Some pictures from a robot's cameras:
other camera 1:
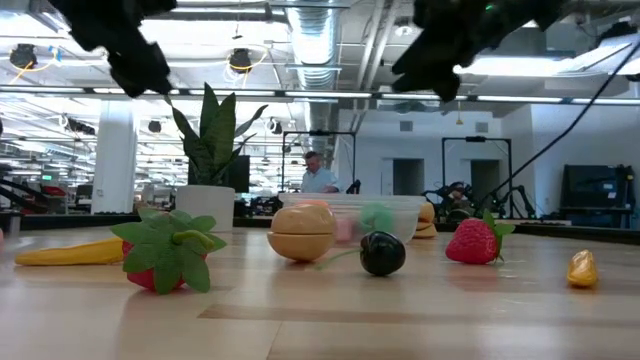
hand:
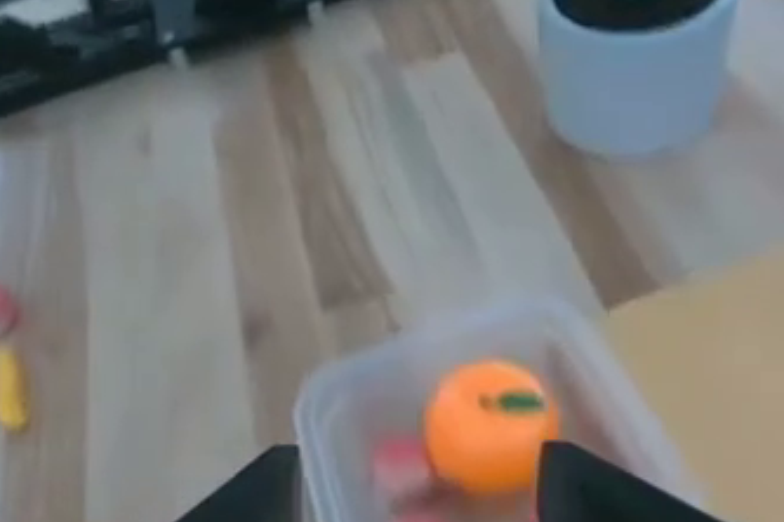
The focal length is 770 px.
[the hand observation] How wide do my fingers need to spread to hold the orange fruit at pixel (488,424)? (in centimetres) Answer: 5.1 centimeters.
